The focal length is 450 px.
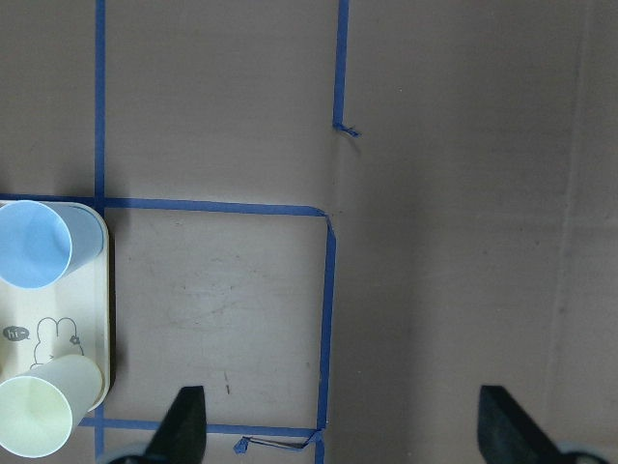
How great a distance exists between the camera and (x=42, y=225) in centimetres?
44.8

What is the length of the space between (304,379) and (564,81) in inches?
15.91

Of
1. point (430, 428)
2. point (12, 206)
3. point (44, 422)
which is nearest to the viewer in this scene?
point (12, 206)

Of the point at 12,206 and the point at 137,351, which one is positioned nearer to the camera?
the point at 12,206

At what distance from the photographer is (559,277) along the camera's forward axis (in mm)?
466

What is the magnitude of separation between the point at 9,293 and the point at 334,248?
346 millimetres

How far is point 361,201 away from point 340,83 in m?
0.119

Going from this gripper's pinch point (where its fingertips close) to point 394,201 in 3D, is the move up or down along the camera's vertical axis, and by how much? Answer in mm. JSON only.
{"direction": "up", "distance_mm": 89}

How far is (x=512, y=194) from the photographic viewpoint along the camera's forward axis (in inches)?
17.98

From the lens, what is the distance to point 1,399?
41.3 cm

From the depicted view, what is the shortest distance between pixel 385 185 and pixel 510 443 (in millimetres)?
349

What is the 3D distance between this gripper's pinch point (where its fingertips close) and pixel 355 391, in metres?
0.339

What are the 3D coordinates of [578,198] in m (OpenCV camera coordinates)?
(0.273, -0.034, 0.457)

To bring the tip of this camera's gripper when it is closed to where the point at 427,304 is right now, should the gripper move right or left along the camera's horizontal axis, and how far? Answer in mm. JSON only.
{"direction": "right", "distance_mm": 108}

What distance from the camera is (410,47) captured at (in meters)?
0.442

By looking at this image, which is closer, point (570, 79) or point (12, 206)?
point (12, 206)

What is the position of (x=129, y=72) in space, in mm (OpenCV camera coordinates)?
(-183, -159, 445)

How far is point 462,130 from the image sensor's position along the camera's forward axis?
0.450 meters

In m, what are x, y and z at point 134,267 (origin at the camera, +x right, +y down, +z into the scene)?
(-0.186, 0.037, 0.465)

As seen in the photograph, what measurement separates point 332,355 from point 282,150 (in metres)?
0.221

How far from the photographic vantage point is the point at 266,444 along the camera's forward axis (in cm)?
48.4

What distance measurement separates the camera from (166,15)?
17.29 inches

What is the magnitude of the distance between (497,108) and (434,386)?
0.296 meters

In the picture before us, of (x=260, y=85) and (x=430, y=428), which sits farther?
(x=430, y=428)

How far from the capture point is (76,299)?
469 mm

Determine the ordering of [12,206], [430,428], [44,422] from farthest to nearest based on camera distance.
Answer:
1. [430,428]
2. [44,422]
3. [12,206]

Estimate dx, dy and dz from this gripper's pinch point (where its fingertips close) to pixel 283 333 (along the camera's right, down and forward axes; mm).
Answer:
(-43, 50, 311)
